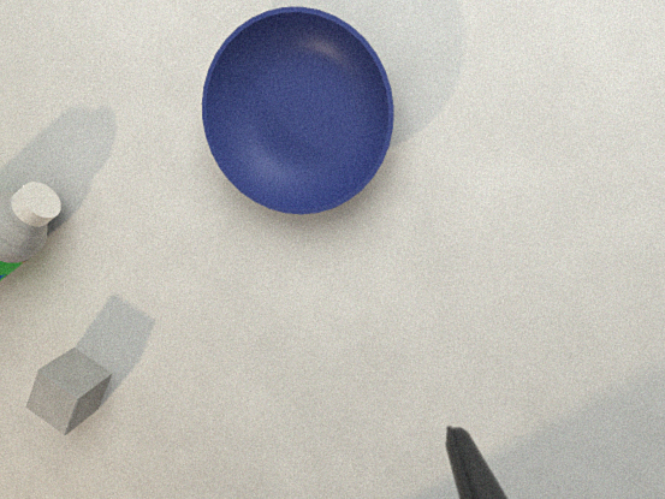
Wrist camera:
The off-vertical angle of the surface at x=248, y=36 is 35°.
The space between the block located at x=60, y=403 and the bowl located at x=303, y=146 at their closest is 20.8 centimeters.
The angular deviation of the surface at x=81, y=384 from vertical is 0°.
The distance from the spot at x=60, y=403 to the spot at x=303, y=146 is 27.2 centimeters.
